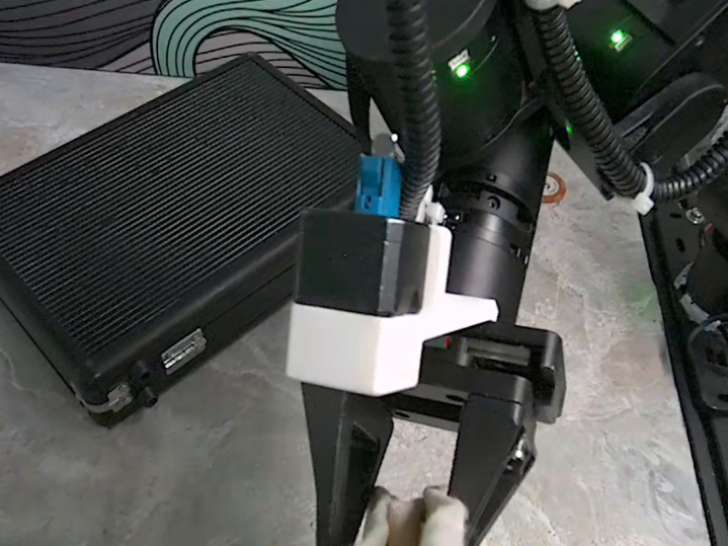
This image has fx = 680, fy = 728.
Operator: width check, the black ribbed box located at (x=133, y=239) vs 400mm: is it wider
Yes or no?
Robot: No
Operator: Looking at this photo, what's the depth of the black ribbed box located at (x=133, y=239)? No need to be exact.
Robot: 20in
